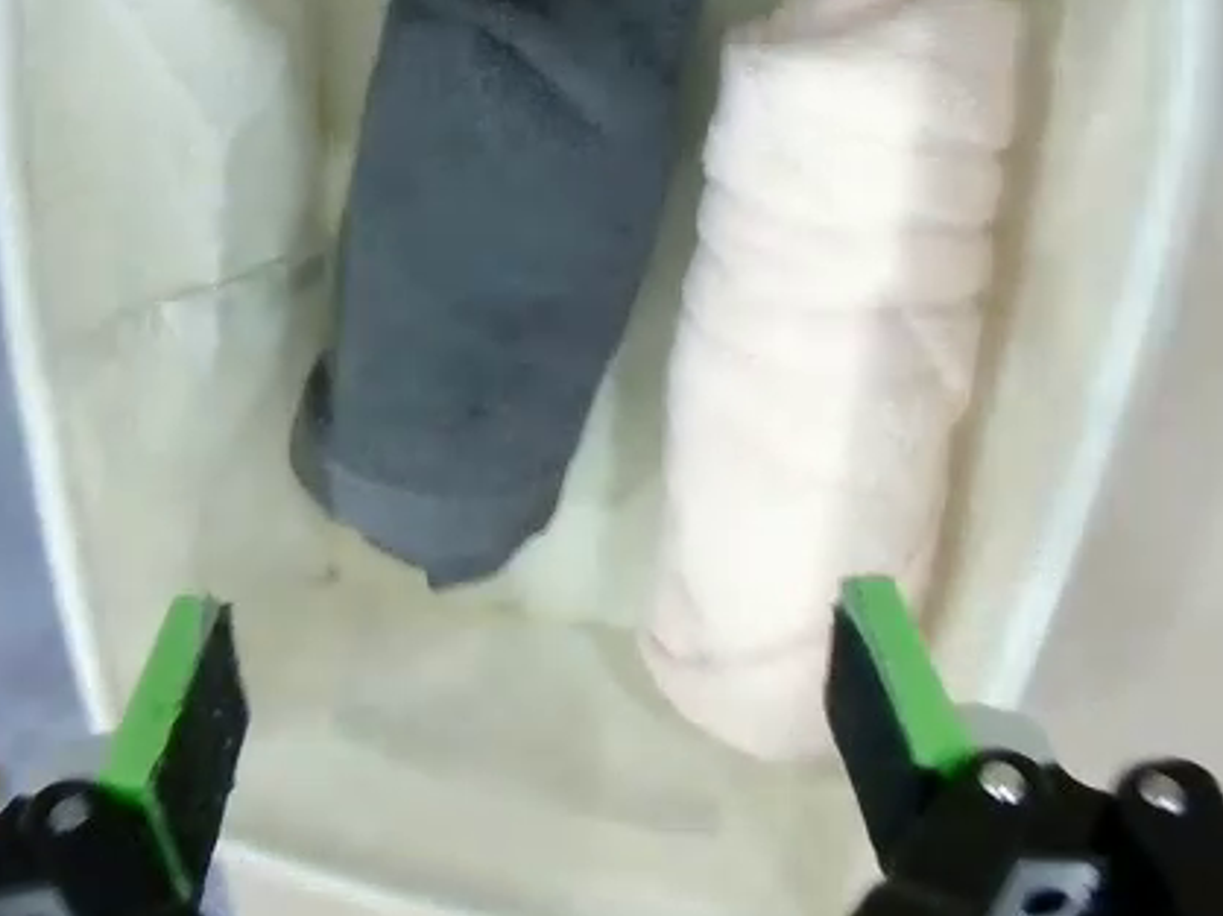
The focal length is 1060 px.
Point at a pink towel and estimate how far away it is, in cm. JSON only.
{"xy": [823, 361], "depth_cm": 23.9}
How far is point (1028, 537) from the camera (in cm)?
18.4
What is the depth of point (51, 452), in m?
0.233
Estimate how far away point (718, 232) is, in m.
0.247
